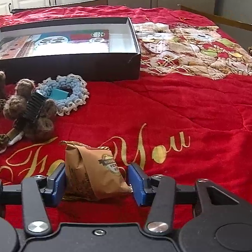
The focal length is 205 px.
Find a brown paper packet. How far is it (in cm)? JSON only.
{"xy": [93, 173], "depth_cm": 12.0}
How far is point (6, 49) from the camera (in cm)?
39.1
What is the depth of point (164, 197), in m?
0.075
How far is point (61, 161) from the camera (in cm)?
17.9
